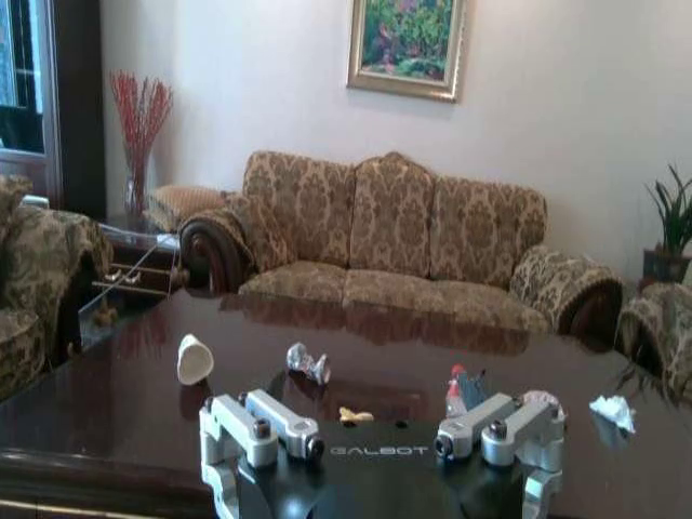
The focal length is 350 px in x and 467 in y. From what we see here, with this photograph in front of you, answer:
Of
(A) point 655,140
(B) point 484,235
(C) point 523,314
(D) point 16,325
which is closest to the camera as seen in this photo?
(D) point 16,325

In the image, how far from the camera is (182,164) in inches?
104.96

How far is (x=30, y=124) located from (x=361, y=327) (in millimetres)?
2523

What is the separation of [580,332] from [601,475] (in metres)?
1.308

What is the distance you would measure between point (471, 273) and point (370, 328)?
1.300m

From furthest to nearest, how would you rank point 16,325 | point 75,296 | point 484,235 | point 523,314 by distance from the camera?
point 484,235
point 523,314
point 75,296
point 16,325

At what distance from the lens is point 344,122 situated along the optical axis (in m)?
2.610

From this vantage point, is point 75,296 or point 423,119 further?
point 423,119

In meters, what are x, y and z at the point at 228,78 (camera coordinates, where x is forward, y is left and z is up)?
(2.584, 0.900, 1.032)

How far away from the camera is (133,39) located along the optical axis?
256.5cm

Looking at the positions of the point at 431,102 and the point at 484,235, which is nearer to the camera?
the point at 484,235

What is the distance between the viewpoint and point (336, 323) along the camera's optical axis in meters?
1.252

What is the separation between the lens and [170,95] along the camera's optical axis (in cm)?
260.7

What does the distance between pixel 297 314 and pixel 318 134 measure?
5.211ft

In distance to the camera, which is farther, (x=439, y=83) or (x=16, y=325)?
(x=439, y=83)

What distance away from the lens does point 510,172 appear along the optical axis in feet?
8.592

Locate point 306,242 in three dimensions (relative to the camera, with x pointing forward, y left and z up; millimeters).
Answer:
(2351, 294, 111)

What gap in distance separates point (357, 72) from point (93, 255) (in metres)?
1.879

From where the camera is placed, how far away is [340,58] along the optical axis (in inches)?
100.58

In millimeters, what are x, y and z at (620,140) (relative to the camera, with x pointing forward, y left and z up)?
(2573, -1981, 688)

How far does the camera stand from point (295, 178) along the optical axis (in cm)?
237.0

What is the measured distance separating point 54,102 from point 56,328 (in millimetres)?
1591

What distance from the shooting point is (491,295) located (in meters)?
2.056
